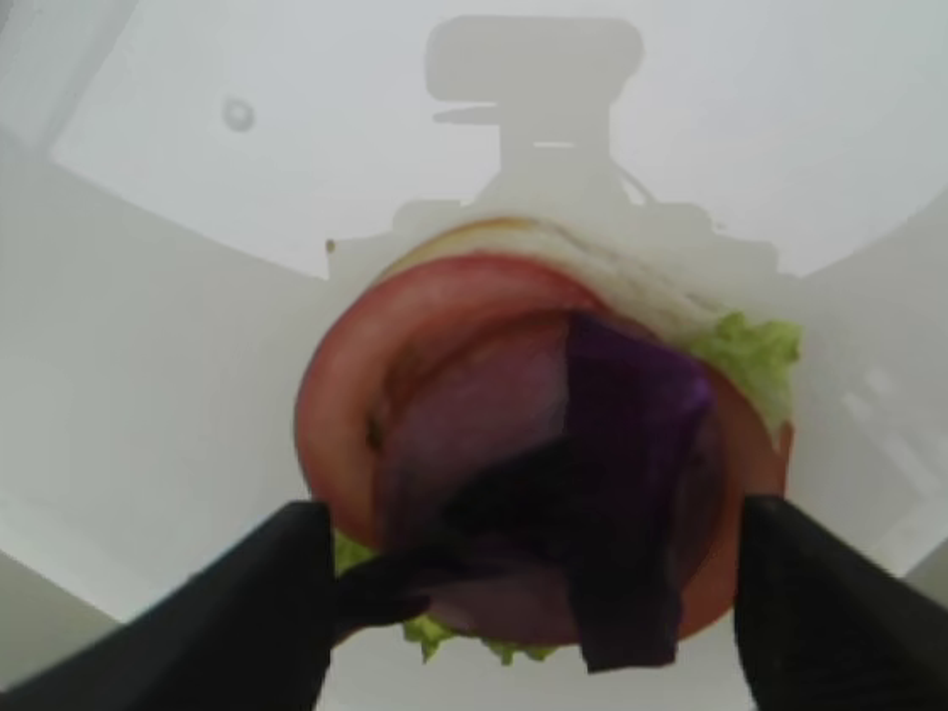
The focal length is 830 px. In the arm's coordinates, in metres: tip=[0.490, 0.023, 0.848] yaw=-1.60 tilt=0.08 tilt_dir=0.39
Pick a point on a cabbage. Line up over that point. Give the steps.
Cabbage: at (613, 491)
Going straight down, the gripper lands at: (537, 531)
Error right in the image ≈ 0.011 m
Error up in the image ≈ 0.009 m
Image right, in the arm's axes = (cos(yaw), sin(yaw)) = (cos(-1.60), sin(-1.60)) = (-0.029, -1.000)
Image up, in the arm's axes = (-sin(yaw), cos(yaw)) = (1.000, -0.029)
Move = error right × image right + error up × image up = 0.011 × (-0.029, -1.000) + 0.009 × (1.000, -0.029) = (0.009, -0.011) m
Target = tip + move = (0.490, 0.023) + (0.009, -0.011) = (0.499, 0.012) m
Distance to move = √(0.009² + (-0.011)²) = 0.014 m
Lined up before the move (within 0.02 m)? 0.014 < 0.02, so yes
